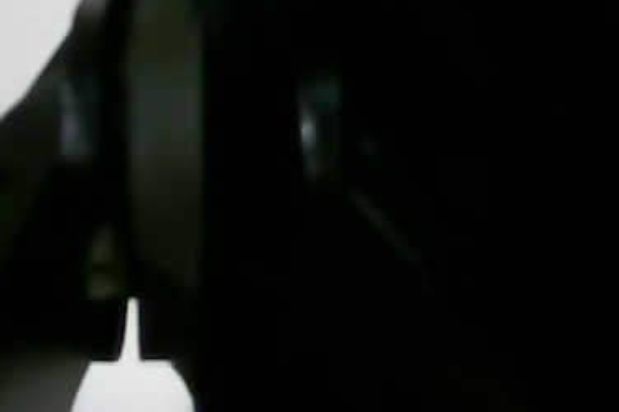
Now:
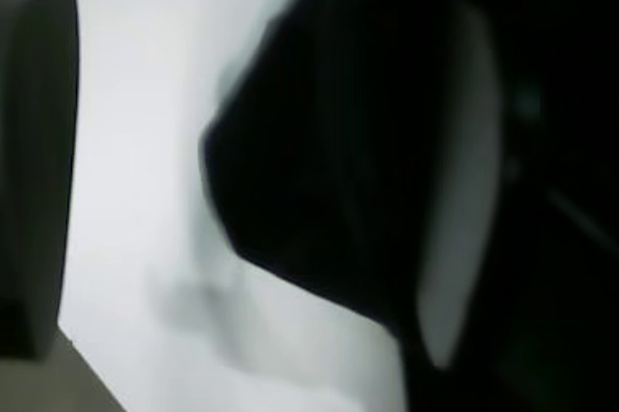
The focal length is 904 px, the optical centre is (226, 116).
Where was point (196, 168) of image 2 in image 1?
hidden
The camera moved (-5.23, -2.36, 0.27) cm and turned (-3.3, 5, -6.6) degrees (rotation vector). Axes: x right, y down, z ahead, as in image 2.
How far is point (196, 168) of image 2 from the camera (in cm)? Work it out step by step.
Same point in image 1: hidden, so can't triangulate
Depth ~ 19.9 cm
